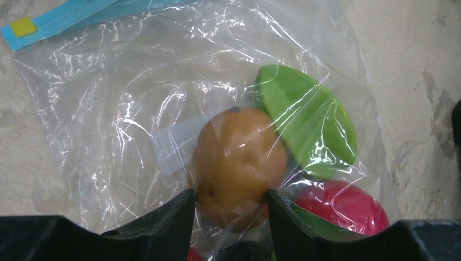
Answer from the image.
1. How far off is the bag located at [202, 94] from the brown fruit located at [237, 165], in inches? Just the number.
3.3
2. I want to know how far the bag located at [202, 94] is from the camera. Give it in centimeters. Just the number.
19.2
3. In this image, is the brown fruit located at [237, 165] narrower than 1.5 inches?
No.
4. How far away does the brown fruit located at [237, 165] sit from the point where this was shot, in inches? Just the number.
5.2
